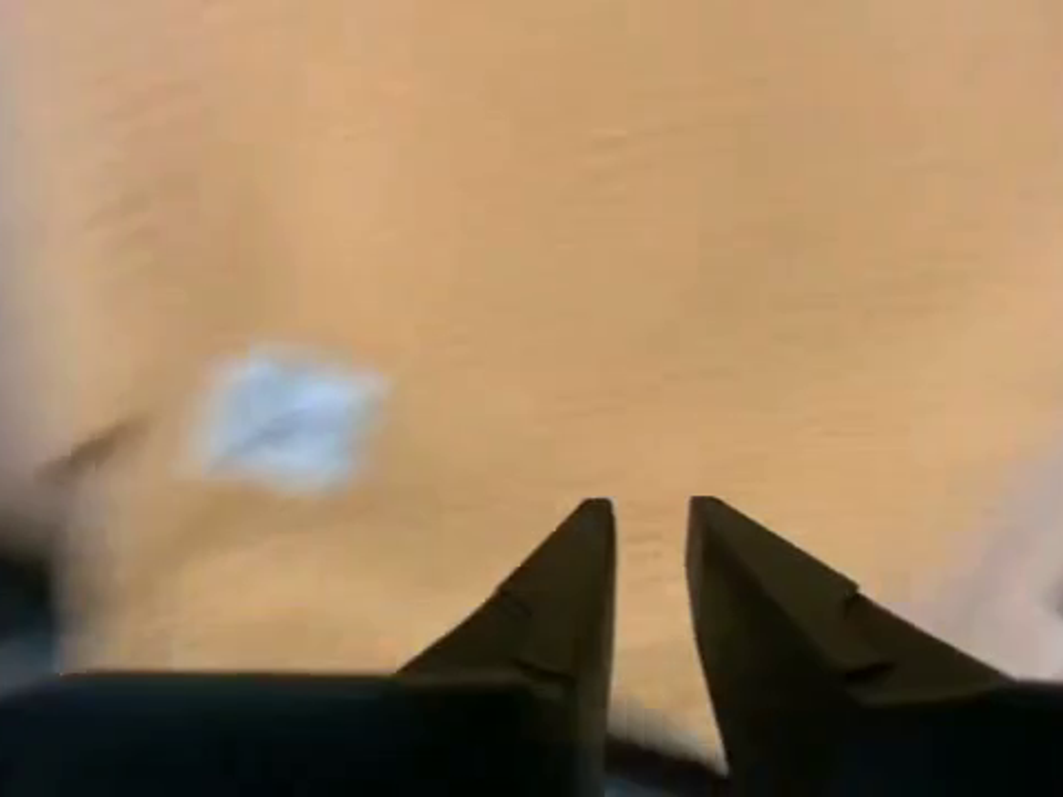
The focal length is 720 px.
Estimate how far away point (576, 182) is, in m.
0.174
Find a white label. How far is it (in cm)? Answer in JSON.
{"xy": [291, 421], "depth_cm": 18.5}
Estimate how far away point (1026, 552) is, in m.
0.216
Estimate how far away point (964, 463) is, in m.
0.205
